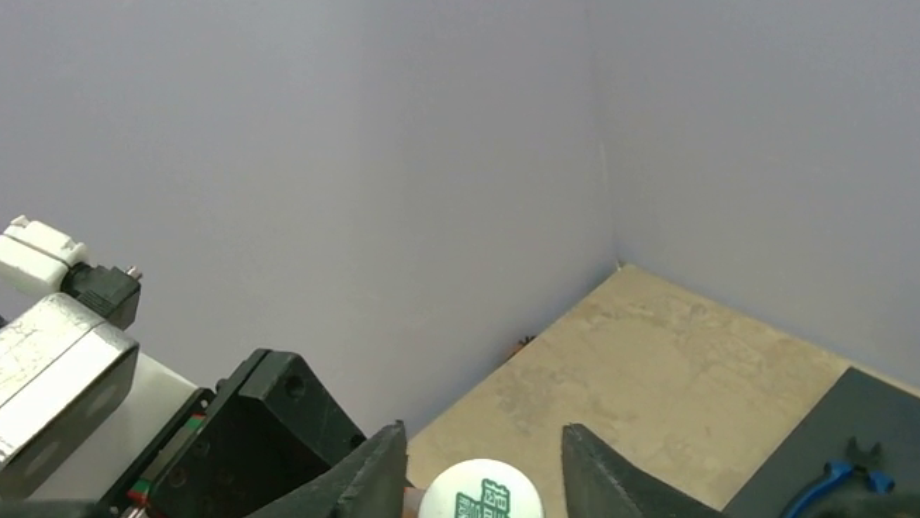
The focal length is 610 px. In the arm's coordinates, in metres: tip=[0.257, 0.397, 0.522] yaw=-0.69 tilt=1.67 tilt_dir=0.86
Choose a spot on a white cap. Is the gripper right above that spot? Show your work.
White cap: at (480, 517)
Going straight down, the gripper lands at: (487, 451)
Gap right in the picture ≈ -0.002 m
Gap up in the picture ≈ -0.016 m
Picture right, in the arm's axes = (cos(yaw), sin(yaw)) = (cos(-0.69), sin(-0.69)) = (0.771, -0.637)
Picture up, in the arm's axes = (-sin(yaw), cos(yaw)) = (0.637, 0.771)
Move = gap right × picture right + gap up × picture up = -0.002 × (0.771, -0.637) + (-0.016) × (0.637, 0.771) = (-0.012, -0.011) m
Target = tip + move = (0.257, 0.397) + (-0.012, -0.011) = (0.245, 0.386) m
Distance to move = √((-0.012)² + (-0.011)²) = 0.016 m
Lined up (within 0.02 m)? 0.016 < 0.02, so yes
